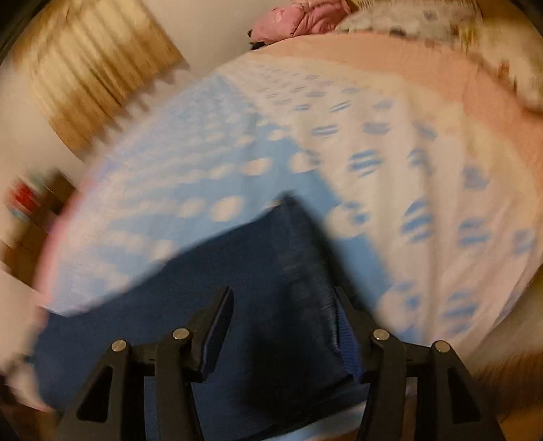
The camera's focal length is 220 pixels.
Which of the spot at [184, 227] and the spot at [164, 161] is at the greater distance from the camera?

the spot at [164, 161]

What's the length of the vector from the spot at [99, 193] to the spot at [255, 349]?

around 73.1 centimeters

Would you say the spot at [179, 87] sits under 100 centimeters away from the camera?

nope

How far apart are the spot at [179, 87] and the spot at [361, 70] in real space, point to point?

around 210.2 centimeters

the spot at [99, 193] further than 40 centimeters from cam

yep

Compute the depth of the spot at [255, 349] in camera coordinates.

around 11.8 centimeters

